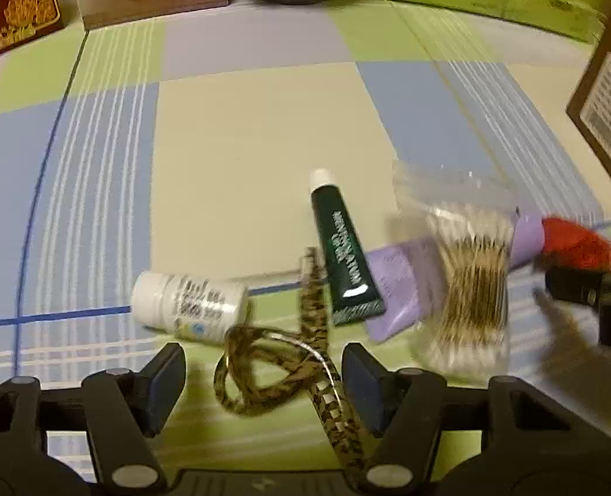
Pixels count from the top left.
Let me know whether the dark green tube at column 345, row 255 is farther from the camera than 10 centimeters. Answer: Yes.
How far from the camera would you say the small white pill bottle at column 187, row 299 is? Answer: ~16.5 centimeters.
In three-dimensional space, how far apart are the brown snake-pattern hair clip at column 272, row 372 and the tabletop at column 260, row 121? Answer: ~14.9 centimeters.
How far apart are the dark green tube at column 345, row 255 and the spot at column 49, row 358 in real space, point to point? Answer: ~14.1 centimeters.
